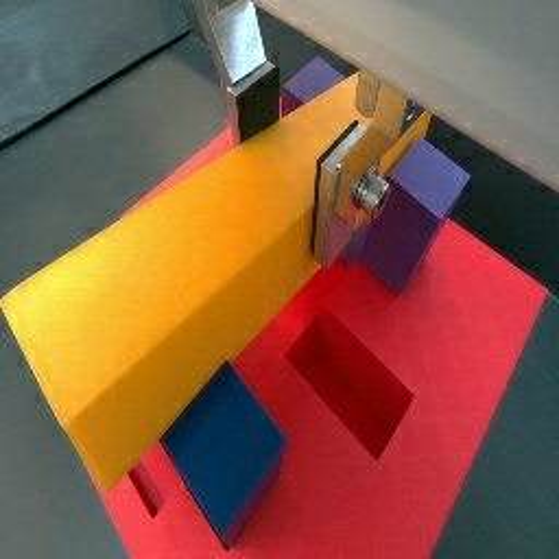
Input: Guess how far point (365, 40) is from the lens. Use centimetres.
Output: Roughly 6.2 centimetres from the viewpoint.
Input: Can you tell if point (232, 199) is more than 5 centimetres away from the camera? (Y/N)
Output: Y
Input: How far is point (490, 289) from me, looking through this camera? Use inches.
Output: The depth is 7.9 inches.
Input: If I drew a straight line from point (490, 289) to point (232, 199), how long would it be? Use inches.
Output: The distance is about 6.6 inches.
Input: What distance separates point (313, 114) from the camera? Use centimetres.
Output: 15.3 centimetres.
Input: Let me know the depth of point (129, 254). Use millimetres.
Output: About 98 millimetres.
